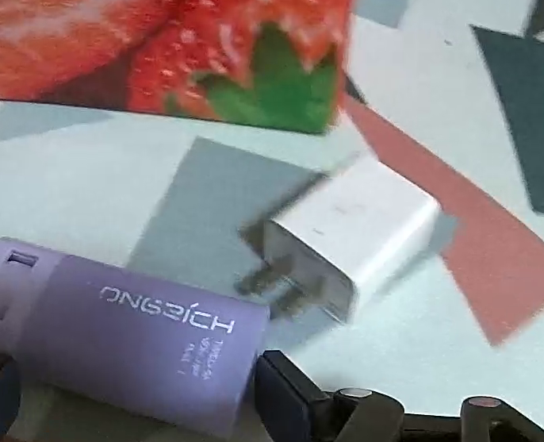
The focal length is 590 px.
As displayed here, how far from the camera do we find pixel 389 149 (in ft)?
0.784

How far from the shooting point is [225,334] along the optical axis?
0.141m

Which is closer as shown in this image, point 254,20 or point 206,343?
point 206,343

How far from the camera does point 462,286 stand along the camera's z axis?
0.196 metres

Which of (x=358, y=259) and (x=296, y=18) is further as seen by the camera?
(x=296, y=18)

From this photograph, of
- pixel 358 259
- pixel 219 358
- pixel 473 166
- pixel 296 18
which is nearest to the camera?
pixel 219 358

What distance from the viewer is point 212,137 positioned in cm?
23.8

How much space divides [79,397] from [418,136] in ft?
0.554

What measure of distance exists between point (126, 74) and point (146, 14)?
1.22 inches

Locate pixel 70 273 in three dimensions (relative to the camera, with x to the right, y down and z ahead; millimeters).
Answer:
(-55, 14, 155)

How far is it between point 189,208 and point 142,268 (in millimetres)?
31

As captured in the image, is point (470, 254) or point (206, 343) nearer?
point (206, 343)

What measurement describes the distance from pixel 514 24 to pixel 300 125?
177 mm

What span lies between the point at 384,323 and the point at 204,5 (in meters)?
0.124

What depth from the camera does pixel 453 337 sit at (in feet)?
0.601

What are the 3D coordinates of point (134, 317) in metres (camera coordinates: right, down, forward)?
(-0.033, 0.024, 0.141)

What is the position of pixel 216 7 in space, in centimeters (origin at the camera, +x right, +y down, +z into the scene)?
(-1.8, -7.6, 20.2)

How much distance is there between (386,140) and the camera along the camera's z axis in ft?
0.796

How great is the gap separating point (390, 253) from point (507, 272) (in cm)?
5.5

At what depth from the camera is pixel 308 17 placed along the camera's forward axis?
20.1 cm

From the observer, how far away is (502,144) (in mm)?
246

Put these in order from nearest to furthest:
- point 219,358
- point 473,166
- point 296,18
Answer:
point 219,358 < point 296,18 < point 473,166

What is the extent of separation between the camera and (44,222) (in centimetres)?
20.4
